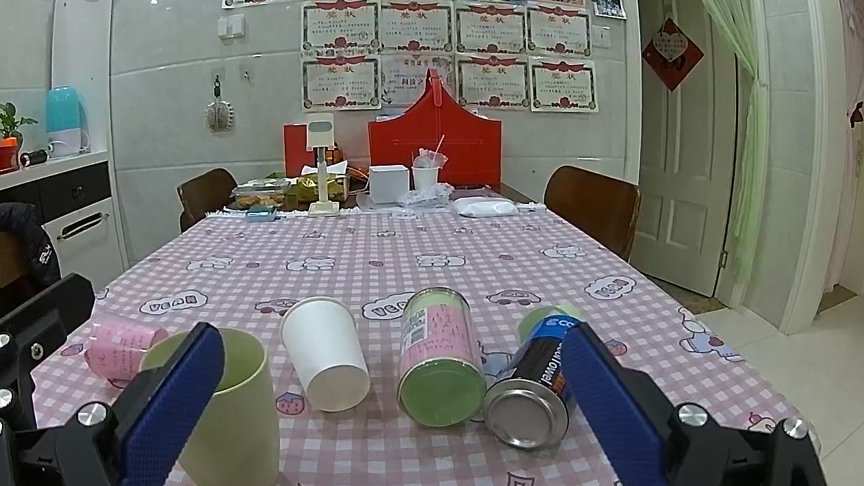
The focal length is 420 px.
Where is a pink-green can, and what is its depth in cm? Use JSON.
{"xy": [440, 389], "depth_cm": 28.5}
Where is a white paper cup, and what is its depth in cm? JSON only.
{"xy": [318, 334], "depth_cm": 33.4}
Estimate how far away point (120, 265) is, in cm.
147.4
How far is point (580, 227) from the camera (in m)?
0.973
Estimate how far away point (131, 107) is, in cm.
140.1
